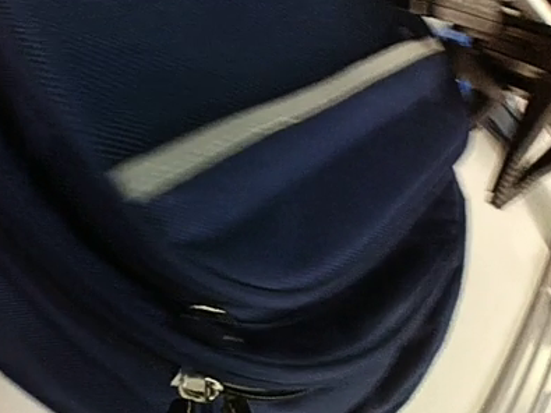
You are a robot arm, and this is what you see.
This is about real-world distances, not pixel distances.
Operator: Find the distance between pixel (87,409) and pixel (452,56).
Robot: 0.269 meters
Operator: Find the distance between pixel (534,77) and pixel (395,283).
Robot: 0.140 meters
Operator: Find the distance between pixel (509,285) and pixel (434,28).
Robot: 0.276 meters
